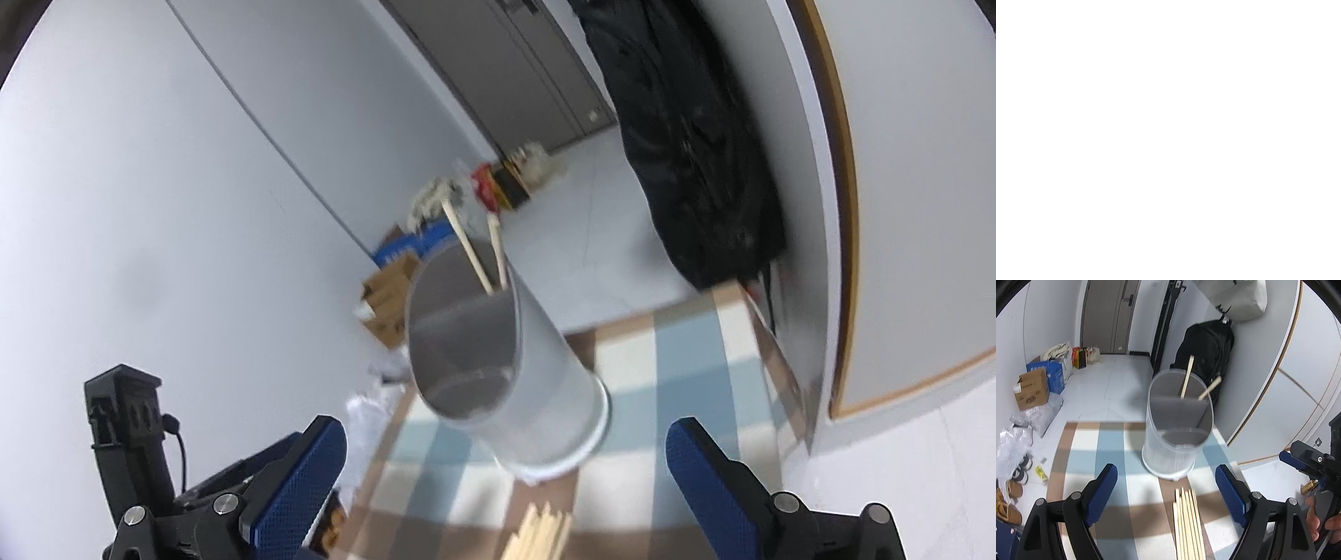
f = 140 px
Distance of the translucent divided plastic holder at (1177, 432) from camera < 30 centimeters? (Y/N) Y
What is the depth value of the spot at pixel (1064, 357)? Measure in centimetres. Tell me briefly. It's about 95.4 centimeters away.
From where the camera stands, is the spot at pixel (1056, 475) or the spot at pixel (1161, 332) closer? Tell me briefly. The spot at pixel (1056, 475) is closer.
